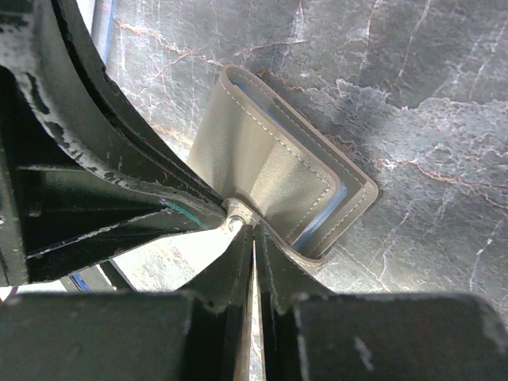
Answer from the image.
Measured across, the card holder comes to 4.3 centimetres.
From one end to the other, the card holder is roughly 8.0 centimetres.
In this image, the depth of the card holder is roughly 13.7 centimetres.
